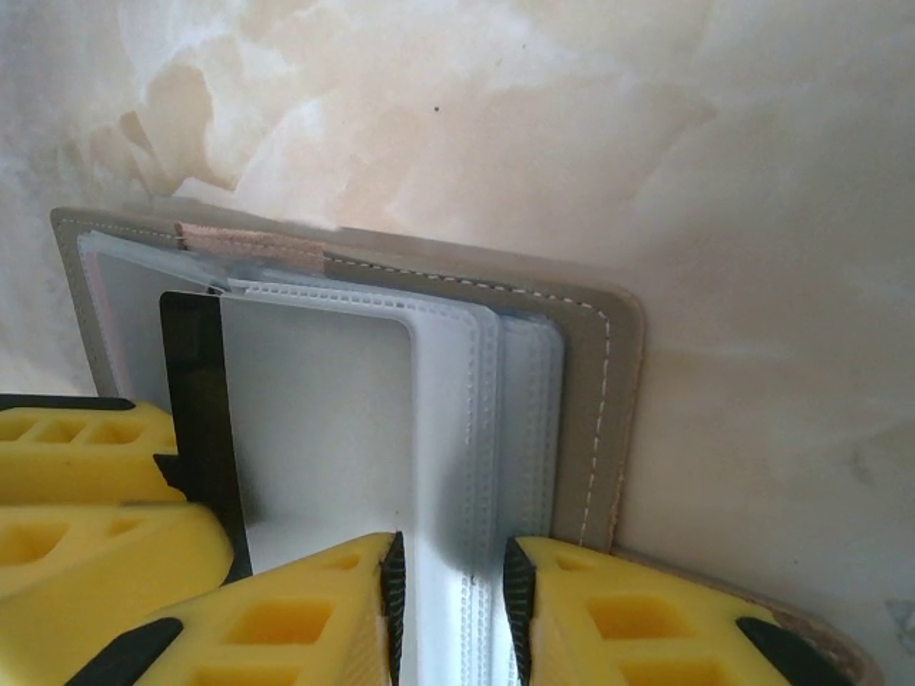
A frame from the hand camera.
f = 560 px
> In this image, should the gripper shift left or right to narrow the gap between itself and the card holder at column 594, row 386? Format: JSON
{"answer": "right"}
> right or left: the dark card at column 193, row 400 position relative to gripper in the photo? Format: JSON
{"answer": "left"}
